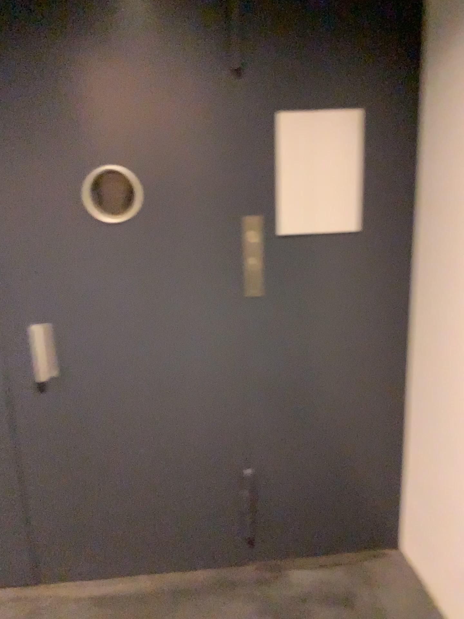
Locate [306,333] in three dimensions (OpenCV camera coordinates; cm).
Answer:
(29, 12, 200)

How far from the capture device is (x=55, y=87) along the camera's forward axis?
1.72m

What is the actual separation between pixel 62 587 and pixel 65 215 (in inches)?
58.7

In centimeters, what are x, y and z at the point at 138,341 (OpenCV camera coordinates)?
(-35, 14, 194)

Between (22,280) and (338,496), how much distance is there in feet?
5.05

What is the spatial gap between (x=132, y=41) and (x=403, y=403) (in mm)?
1607

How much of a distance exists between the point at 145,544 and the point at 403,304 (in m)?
1.42

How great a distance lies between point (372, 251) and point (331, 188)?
10.8 inches

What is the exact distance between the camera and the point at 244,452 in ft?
6.87

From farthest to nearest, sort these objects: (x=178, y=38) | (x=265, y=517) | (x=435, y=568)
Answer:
(x=265, y=517)
(x=435, y=568)
(x=178, y=38)

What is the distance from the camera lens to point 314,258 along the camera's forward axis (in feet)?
6.45

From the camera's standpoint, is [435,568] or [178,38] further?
[435,568]

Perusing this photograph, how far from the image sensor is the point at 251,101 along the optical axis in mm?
1808

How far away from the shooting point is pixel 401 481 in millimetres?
2100

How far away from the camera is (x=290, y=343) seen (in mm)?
1998

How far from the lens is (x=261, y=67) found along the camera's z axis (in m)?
1.78

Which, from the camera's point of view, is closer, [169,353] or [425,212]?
[425,212]

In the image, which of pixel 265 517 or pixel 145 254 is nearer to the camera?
pixel 145 254

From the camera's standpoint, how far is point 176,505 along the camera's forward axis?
83.6 inches

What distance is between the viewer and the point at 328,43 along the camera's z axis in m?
1.78

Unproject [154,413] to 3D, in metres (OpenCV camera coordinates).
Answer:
(-0.29, 0.43, 2.02)

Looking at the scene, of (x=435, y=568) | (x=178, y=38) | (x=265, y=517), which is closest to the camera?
(x=178, y=38)

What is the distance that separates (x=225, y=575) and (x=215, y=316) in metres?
1.10
